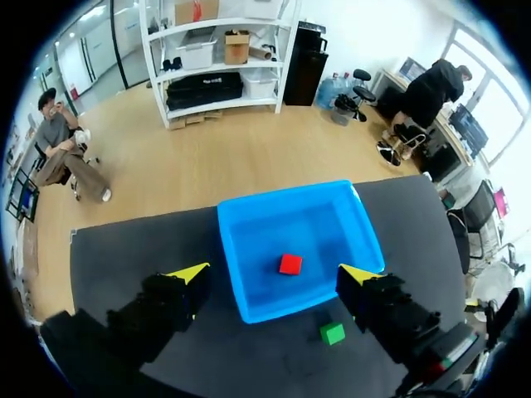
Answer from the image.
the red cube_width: 3.0 centimeters
